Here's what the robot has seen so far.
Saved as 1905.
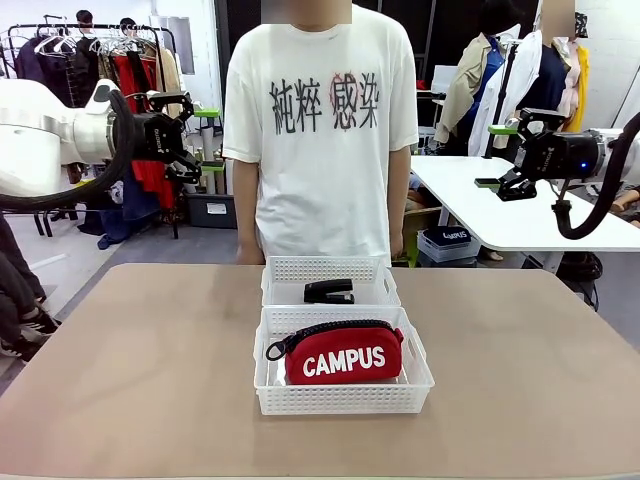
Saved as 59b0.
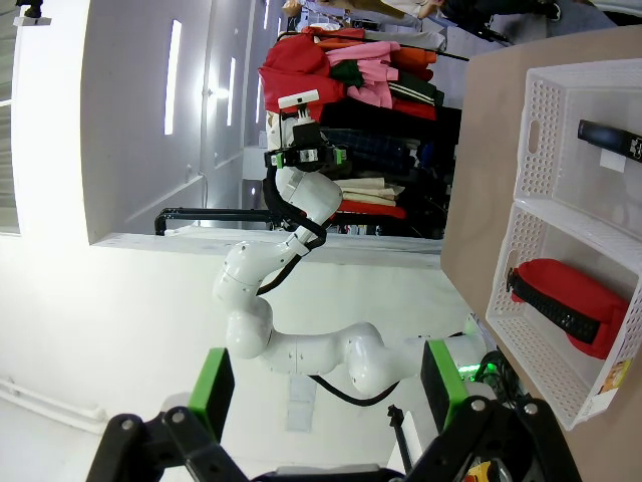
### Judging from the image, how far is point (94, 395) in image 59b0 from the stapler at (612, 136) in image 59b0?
Approximately 3.17 m.

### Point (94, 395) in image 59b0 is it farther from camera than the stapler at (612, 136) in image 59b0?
Yep

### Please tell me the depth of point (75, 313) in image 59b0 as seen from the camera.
Roughly 2.03 m from the viewpoint.

